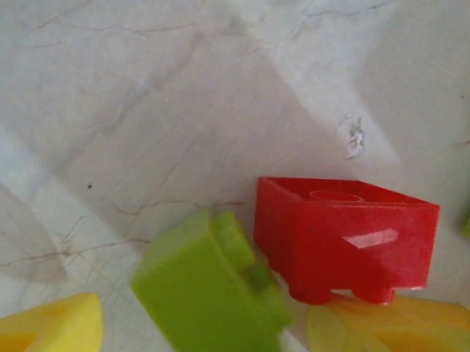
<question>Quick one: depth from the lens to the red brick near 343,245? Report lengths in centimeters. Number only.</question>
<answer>7</answer>
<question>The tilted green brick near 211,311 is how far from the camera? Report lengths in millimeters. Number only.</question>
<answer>72</answer>
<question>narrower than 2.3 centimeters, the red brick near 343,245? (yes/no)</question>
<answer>no</answer>
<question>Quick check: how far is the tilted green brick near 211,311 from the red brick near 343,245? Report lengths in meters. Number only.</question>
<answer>0.03</answer>
